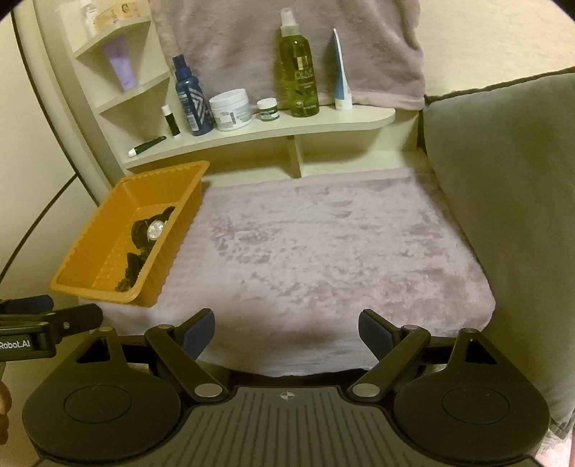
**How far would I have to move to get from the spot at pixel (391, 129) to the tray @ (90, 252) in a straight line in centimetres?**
around 58.7 centimeters

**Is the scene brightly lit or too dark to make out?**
Brightly lit

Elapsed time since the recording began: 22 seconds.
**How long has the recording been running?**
22 seconds

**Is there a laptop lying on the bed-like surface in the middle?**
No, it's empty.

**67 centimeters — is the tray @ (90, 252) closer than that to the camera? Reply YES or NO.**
YES

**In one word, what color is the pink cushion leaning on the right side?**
Grey

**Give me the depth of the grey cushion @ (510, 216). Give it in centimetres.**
around 21.3 centimeters

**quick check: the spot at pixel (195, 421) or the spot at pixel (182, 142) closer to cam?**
the spot at pixel (195, 421)

